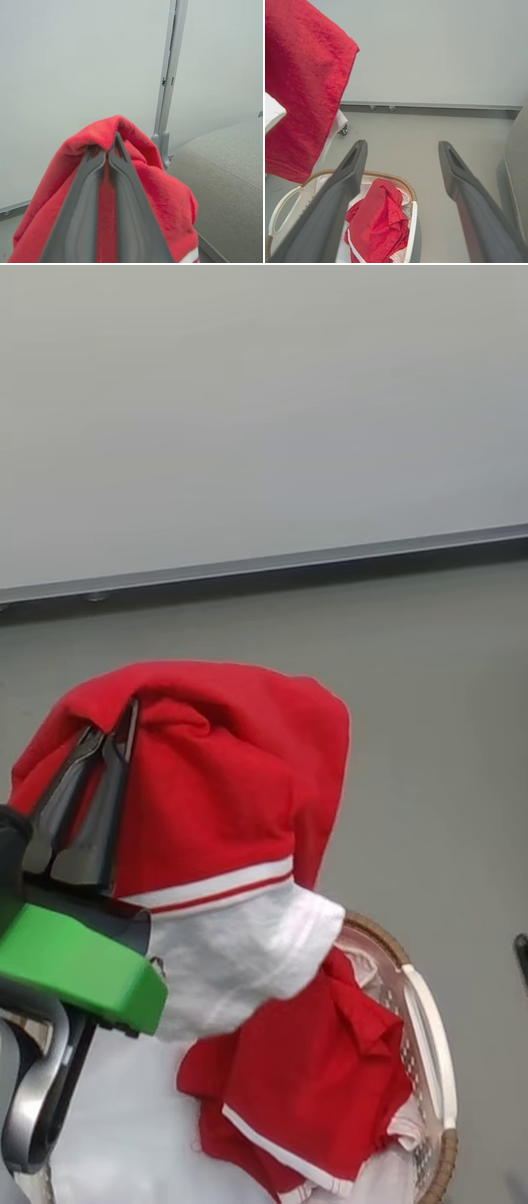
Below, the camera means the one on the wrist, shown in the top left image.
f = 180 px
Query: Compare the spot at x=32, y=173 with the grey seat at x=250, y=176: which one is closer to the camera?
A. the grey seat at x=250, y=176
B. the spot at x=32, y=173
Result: A
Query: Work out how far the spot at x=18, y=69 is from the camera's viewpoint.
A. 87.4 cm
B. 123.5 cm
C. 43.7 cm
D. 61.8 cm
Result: C
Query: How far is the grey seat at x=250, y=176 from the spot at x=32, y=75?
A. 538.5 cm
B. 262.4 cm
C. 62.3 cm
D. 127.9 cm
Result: C
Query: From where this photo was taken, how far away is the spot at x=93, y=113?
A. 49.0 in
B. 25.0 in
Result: B
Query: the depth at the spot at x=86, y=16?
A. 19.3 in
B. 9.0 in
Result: A
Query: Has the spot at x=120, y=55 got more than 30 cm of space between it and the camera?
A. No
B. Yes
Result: B
